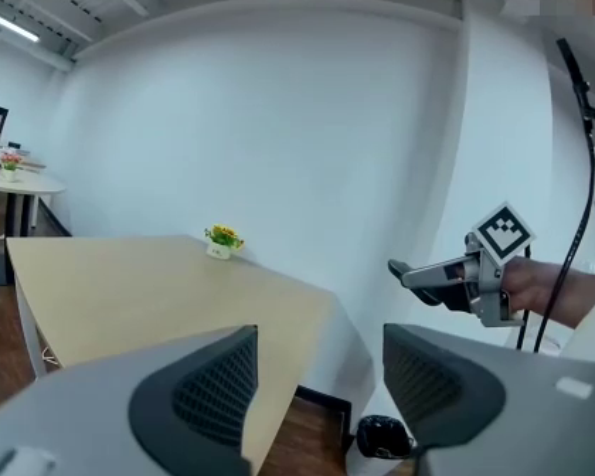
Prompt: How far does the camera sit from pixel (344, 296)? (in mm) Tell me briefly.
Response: The distance between the lens and pixel (344, 296) is 1087 mm.

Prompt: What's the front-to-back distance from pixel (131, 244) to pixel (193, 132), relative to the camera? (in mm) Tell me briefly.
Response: Relative to pixel (131, 244), pixel (193, 132) is further back by 465 mm.

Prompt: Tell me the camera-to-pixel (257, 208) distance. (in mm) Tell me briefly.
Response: Measured from the camera, pixel (257, 208) is 1213 mm away.

